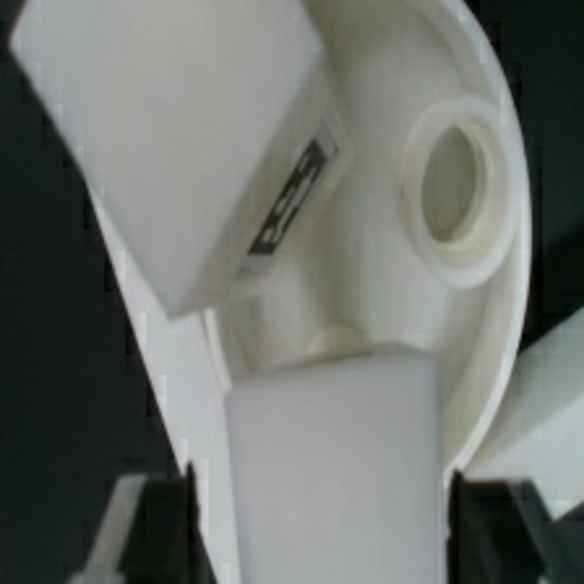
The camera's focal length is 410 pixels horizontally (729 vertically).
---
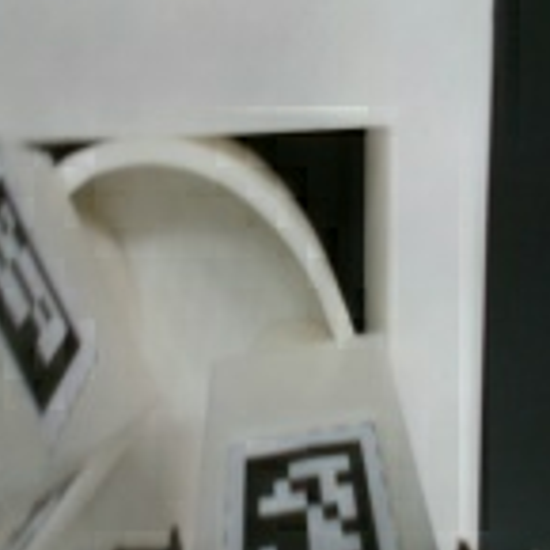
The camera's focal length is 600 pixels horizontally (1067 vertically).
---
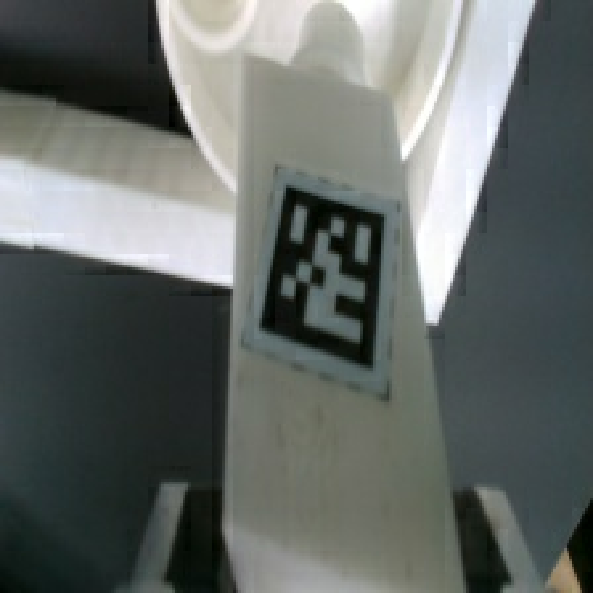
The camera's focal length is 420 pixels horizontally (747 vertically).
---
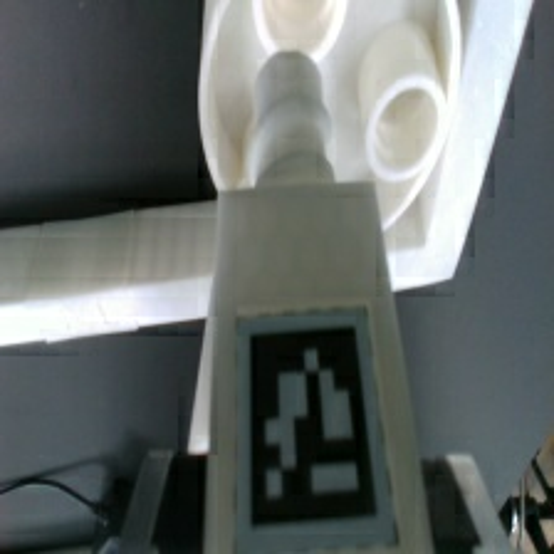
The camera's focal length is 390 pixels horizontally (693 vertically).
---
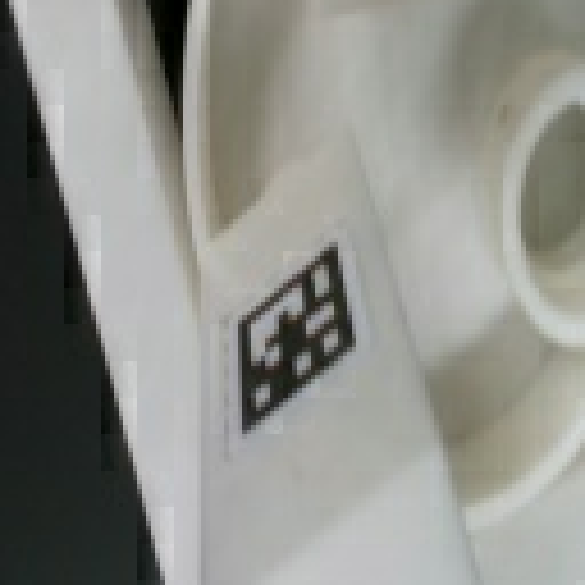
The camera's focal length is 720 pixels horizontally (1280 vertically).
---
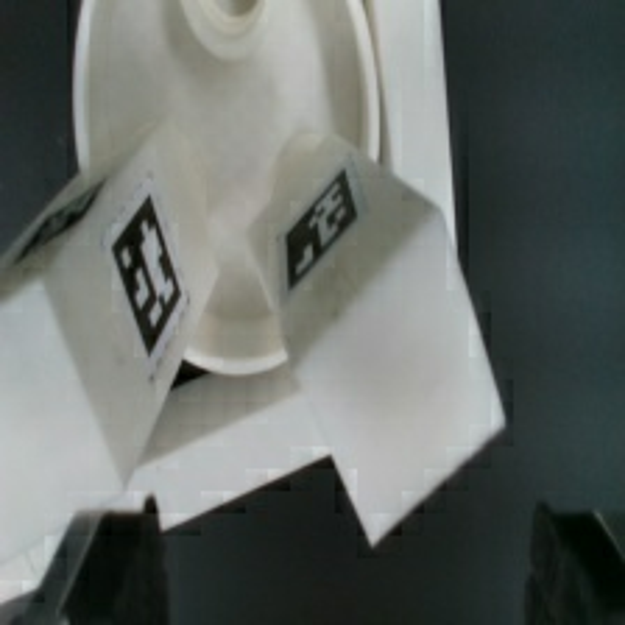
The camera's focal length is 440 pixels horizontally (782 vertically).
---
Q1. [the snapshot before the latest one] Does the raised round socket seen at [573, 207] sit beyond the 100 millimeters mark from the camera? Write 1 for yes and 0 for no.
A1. 1

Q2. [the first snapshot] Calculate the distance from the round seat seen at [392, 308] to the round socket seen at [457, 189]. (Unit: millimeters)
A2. The 3D distance between the round seat seen at [392, 308] and the round socket seen at [457, 189] comes to 33 millimeters.

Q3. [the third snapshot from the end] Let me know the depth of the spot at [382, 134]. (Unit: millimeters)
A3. The spot at [382, 134] has a depth from the camera of 175 millimeters.

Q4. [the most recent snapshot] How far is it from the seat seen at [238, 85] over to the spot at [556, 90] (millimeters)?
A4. The direct distance between the seat seen at [238, 85] and the spot at [556, 90] works out to 130 millimeters.

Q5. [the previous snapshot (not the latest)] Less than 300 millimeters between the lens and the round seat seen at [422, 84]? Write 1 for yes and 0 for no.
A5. 1

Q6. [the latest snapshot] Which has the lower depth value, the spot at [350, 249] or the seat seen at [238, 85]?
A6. Of the two, the spot at [350, 249] and the seat seen at [238, 85], the one nearest the camera is the spot at [350, 249].

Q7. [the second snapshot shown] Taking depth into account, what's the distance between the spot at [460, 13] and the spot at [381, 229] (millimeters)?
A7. The real-world distance between the spot at [460, 13] and the spot at [381, 229] is approximately 32 millimeters.

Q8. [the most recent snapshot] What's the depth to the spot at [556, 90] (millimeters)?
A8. Measured from the camera, the spot at [556, 90] is 184 millimeters away.

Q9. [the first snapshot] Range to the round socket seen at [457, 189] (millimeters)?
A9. In camera coordinates, the round socket seen at [457, 189] has a depth of 148 millimeters.

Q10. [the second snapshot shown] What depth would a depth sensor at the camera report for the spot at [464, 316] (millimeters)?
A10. Seen from the camera, the spot at [464, 316] lies at a depth of 134 millimeters.

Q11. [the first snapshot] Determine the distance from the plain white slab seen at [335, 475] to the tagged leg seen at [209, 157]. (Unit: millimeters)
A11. Straight-line distance, the plain white slab seen at [335, 475] to the tagged leg seen at [209, 157]: 37 millimeters.

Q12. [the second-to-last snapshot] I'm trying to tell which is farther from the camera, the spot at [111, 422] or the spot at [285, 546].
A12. Between the spot at [111, 422] and the spot at [285, 546], the one lying at greater depth is the spot at [111, 422].

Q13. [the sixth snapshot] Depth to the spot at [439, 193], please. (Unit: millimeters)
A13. In camera coordinates, the spot at [439, 193] has a depth of 159 millimeters.

